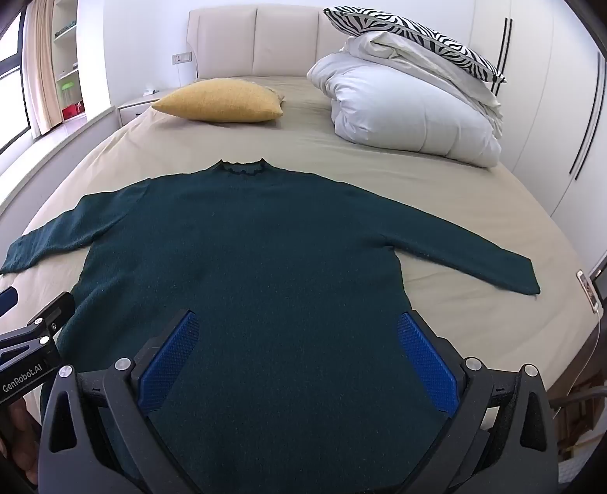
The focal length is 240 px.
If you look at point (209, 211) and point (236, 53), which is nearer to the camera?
point (209, 211)

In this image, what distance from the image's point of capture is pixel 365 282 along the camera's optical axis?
309 millimetres

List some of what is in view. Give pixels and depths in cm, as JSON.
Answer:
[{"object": "bed", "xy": [442, 180], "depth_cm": 49.6}, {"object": "dark green sweater", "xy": [243, 243], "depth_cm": 31.9}]

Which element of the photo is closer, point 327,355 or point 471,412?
point 471,412

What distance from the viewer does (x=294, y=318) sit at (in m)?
0.266

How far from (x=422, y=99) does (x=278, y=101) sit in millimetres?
418

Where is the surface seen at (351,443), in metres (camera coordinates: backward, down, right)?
(-0.171, 0.187, 0.047)

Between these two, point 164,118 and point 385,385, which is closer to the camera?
point 385,385

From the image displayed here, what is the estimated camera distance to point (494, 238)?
0.375 metres

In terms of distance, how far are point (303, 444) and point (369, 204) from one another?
368 millimetres

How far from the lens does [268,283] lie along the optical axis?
0.948 ft

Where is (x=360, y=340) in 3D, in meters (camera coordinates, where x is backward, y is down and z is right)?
(-0.254, 0.106, 0.065)

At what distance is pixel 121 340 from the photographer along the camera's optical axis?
0.633 feet

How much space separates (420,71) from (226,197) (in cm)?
57.9

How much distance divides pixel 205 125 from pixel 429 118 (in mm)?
619

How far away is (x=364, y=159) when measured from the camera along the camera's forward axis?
1.680 feet

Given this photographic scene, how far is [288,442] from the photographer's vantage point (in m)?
0.167

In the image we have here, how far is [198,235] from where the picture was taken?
31.6cm
